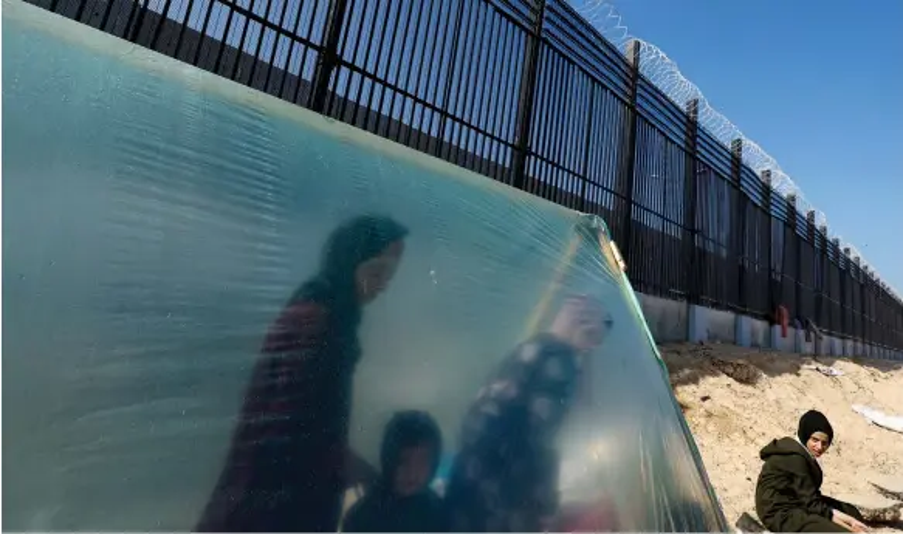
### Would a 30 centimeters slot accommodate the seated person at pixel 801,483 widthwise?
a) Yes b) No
b)

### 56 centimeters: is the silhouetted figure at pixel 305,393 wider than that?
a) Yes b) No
b)

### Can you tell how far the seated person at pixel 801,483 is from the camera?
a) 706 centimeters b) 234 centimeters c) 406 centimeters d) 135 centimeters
c)

